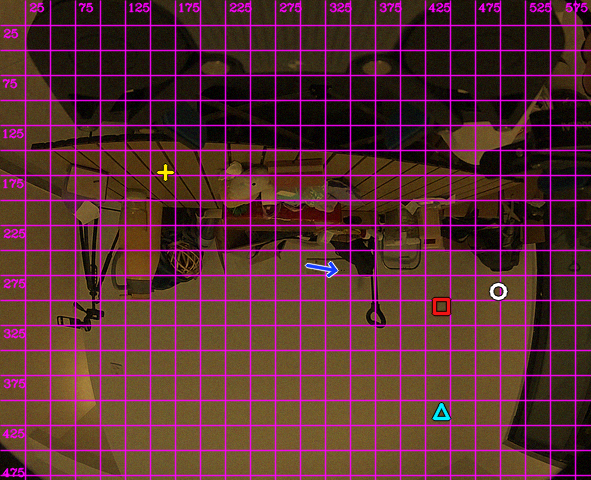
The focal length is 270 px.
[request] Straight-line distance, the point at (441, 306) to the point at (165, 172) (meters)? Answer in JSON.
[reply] {"result_m": 1.808}
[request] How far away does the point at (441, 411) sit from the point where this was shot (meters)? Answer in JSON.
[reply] {"result_m": 1.454}
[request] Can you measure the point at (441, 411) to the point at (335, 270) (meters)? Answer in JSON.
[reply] {"result_m": 1.478}
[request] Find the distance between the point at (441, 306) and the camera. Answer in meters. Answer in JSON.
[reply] {"result_m": 1.598}
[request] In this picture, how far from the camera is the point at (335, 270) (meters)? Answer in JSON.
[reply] {"result_m": 1.528}
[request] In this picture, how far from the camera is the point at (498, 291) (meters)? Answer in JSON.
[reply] {"result_m": 1.621}
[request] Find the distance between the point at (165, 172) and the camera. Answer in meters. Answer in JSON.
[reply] {"result_m": 0.536}
